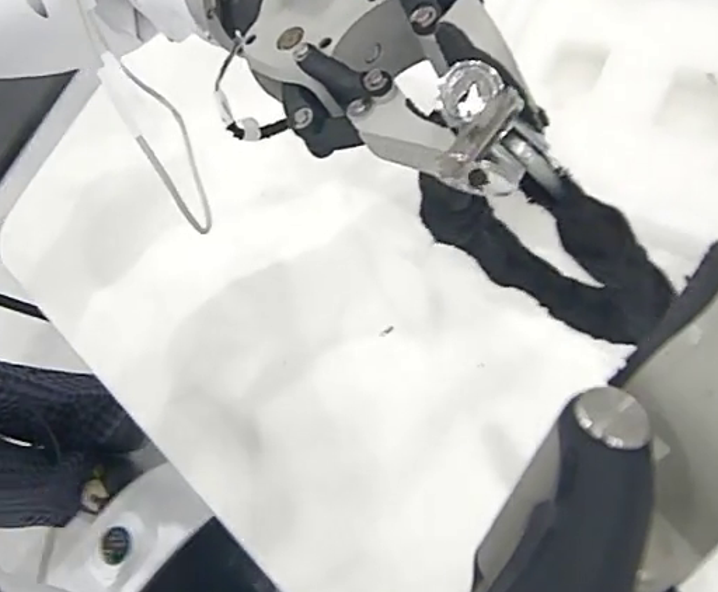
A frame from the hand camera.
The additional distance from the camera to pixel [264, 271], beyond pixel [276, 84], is 0.362 m.
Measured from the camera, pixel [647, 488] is 0.082 m away.
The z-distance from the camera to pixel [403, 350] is 0.555 m.
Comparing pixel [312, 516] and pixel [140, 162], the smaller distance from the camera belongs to pixel [312, 516].
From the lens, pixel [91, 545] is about 0.912 m away.
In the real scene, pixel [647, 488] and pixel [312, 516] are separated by 0.497 m, point to point.
